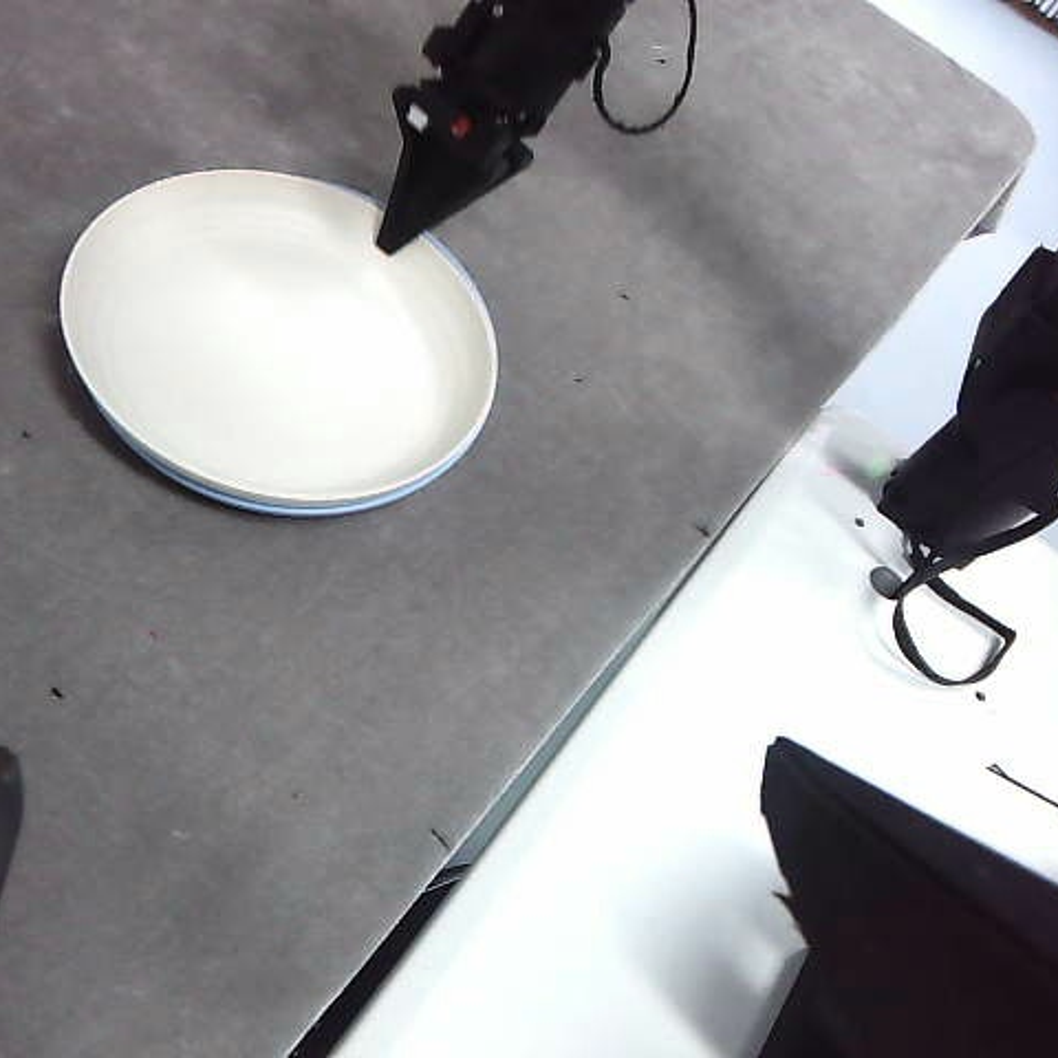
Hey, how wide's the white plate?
About 0.206 m.
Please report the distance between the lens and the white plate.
About 0.497 m.
